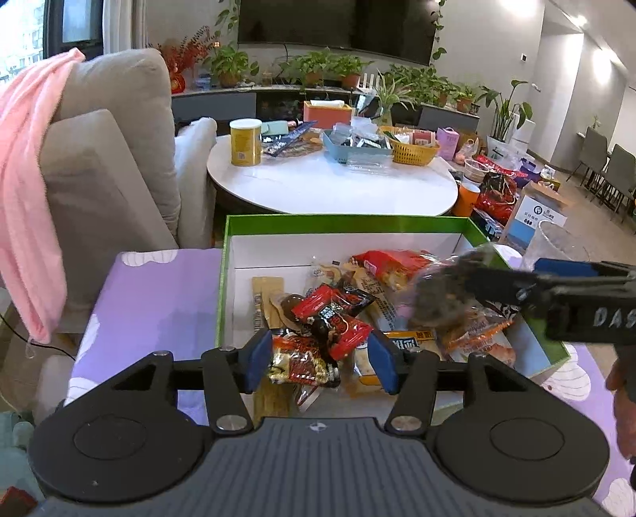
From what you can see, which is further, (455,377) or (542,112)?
(542,112)

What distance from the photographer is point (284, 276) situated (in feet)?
1.017

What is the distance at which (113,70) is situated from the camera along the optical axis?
0.841 feet

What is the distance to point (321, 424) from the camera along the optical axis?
0.197 ft

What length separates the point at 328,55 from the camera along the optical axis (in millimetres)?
1813

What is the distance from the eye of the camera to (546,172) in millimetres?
2265

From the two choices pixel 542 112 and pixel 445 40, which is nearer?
pixel 445 40

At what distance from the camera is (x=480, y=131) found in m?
2.426

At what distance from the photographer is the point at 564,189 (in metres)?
2.559

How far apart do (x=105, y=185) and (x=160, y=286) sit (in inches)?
5.49

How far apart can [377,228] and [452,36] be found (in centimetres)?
274.3

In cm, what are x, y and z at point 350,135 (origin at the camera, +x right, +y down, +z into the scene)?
(9.5, -37.6, 79.8)

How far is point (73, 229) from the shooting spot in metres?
0.296

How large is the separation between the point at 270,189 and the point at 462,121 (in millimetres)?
2406

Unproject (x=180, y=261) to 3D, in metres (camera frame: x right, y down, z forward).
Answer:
(-0.157, -0.006, 0.317)

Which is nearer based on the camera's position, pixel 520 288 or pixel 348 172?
pixel 520 288

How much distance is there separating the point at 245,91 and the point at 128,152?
1.873 metres

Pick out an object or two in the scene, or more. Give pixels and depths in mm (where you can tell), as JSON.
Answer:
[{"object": "round white table", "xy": [330, 187], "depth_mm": 693}, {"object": "green-rimmed white box", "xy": [342, 220], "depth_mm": 296}, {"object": "pink cloth", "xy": [28, 199]}, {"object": "beige sofa", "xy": [107, 179], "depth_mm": 267}]
